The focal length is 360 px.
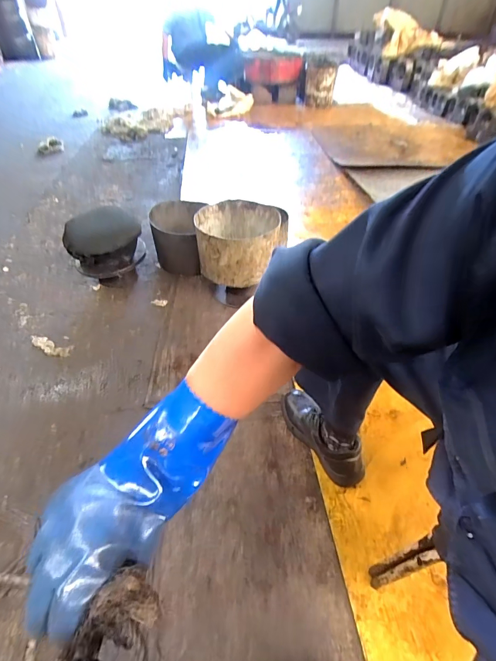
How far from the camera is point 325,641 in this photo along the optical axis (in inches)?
24.40

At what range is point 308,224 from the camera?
61.38 inches

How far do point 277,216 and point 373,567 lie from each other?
0.956 m

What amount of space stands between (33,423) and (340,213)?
1409mm

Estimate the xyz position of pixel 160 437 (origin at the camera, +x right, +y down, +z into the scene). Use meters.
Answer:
(-0.079, 0.097, 0.323)

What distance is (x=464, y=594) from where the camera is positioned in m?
0.329

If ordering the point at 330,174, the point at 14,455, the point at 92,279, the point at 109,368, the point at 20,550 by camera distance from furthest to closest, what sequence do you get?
the point at 330,174, the point at 92,279, the point at 109,368, the point at 14,455, the point at 20,550

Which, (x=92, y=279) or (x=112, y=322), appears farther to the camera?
(x=92, y=279)

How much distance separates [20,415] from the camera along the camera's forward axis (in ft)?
3.123

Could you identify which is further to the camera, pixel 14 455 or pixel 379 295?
pixel 14 455

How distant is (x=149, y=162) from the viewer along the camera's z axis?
7.401 feet

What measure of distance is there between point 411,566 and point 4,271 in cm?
163.7

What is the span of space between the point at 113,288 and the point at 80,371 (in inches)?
15.18

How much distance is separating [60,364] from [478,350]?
1.097 metres

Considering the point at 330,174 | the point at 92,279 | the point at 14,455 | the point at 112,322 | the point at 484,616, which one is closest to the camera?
the point at 484,616

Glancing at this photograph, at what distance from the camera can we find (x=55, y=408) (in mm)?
966

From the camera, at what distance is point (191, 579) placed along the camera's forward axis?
2.223 feet

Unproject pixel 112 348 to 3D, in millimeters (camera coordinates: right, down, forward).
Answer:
(-424, 58, 1113)

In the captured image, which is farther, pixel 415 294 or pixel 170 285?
pixel 170 285

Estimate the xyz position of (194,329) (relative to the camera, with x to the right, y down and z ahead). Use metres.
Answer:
(-0.172, -0.005, 1.156)

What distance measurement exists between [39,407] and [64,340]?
0.251 m

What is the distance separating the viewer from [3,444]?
35.14 inches

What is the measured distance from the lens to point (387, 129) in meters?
2.347
